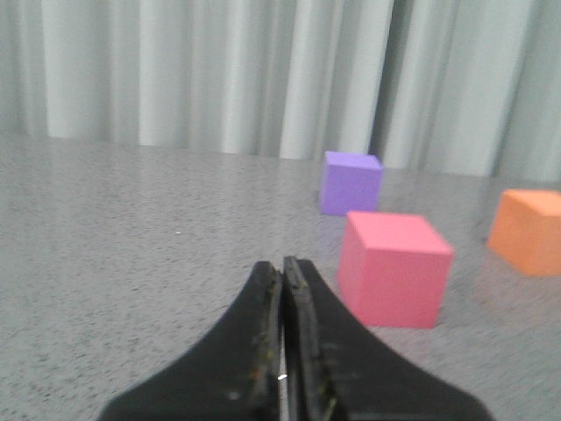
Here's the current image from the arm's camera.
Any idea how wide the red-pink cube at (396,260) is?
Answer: 8.2 cm
